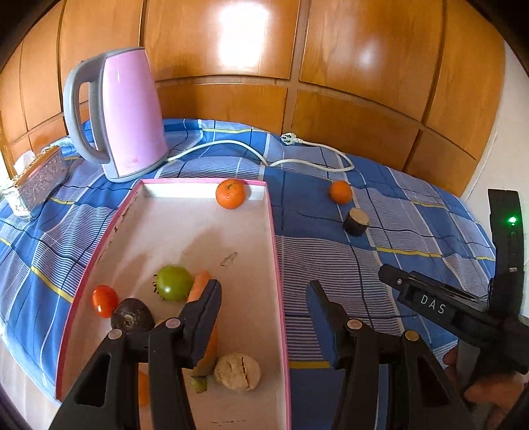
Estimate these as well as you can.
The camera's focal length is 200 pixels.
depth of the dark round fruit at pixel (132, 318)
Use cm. 12.5cm
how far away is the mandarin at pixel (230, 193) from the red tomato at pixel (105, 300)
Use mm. 182mm
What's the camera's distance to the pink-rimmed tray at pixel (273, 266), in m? 0.179m
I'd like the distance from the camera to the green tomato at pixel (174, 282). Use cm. 15.2cm
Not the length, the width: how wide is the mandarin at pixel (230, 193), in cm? 3.7cm
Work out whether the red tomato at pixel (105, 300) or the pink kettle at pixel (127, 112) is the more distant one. The pink kettle
